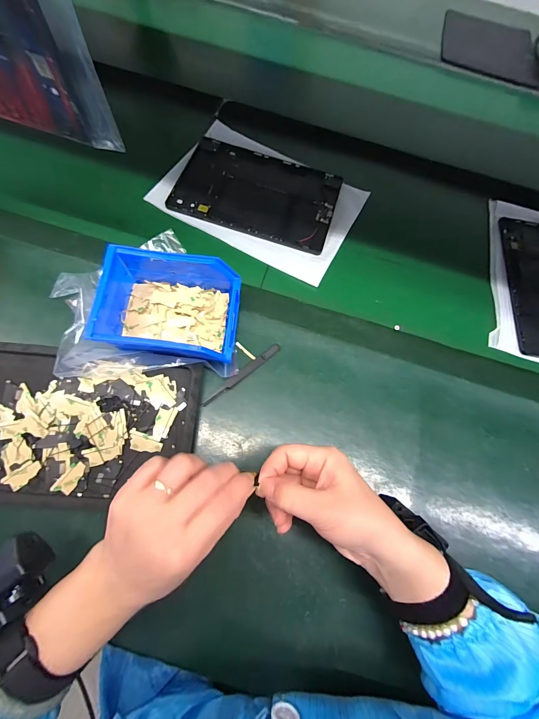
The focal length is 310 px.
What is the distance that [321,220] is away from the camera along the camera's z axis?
0.47 metres

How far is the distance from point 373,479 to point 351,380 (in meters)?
0.11

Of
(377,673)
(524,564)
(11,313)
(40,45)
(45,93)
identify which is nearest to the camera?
(40,45)

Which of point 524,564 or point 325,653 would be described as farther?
point 524,564

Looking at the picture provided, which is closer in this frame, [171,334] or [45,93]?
[45,93]

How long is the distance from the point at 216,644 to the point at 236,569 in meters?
0.07

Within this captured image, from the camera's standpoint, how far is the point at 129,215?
0.45 m

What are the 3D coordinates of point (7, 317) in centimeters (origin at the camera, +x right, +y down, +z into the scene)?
(-33.0, -5.4, 38.6)

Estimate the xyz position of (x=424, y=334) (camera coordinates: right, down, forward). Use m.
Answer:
(0.214, -0.035, 0.430)

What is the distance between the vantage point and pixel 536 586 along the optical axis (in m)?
0.33

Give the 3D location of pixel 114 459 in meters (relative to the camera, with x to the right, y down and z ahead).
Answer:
(-0.160, 0.102, 0.324)

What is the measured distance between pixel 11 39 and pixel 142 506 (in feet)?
1.07

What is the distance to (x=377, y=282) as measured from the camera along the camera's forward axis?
45.2cm

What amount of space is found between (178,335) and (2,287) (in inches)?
9.88

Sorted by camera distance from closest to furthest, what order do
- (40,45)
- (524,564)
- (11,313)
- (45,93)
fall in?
(40,45)
(45,93)
(524,564)
(11,313)

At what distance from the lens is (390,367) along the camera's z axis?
39.1cm

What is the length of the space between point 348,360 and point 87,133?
343mm

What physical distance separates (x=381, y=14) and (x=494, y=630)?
1445 millimetres

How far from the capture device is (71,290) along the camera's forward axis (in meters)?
0.32

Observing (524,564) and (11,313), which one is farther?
(11,313)

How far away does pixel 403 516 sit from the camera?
300mm

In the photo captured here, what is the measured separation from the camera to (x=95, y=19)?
66.7 cm

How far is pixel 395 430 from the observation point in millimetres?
376
